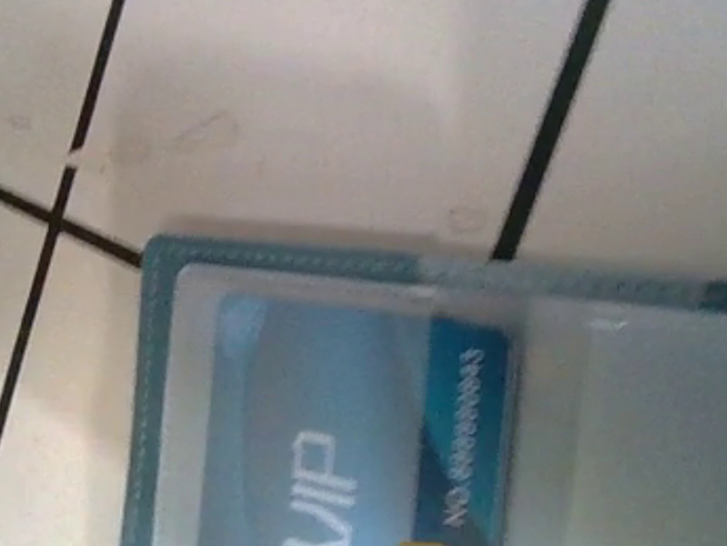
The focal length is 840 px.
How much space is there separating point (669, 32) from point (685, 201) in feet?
0.083

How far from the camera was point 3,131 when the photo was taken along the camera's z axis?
192 millimetres

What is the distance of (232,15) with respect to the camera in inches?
6.42

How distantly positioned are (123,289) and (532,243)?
8.7cm

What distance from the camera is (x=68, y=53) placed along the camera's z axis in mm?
183

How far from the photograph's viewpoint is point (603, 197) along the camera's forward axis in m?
0.131

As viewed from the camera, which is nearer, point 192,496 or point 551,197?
point 551,197

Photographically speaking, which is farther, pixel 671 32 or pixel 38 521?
pixel 38 521

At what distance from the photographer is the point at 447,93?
0.142 metres

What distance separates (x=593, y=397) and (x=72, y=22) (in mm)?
137

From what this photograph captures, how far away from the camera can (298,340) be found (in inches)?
5.71

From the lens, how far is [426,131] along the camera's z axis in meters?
0.144

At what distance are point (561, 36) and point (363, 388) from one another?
2.53 inches

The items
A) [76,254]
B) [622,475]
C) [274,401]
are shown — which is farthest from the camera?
[76,254]

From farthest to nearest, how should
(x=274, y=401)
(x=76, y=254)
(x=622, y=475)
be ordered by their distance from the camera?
(x=76, y=254), (x=274, y=401), (x=622, y=475)

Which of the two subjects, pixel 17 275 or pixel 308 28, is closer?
pixel 308 28

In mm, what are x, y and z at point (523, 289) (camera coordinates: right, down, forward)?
(25, 3, 134)

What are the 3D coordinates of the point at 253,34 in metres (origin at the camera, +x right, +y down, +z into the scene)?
(-0.021, -0.046, 0.161)

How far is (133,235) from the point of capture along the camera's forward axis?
0.172 m

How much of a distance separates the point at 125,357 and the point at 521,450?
86mm

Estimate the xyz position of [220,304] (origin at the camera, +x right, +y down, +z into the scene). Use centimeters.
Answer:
(-2.7, 0.6, 15.6)

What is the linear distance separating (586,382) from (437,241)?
3.3 centimetres

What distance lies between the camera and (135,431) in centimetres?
16.7
